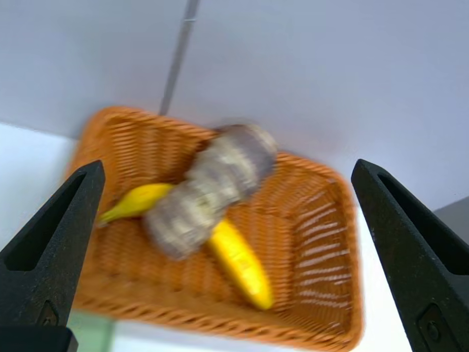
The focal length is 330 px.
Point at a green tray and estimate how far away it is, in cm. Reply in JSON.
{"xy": [89, 329], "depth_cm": 31.3}
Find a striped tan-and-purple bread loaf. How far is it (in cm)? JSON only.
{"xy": [209, 193], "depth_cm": 30.6}
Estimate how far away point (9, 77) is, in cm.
32.0
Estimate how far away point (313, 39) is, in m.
0.25
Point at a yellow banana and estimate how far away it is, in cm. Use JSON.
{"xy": [241, 264], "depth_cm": 33.4}
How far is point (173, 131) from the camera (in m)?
0.35
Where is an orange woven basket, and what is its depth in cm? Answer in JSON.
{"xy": [351, 304], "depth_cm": 30.8}
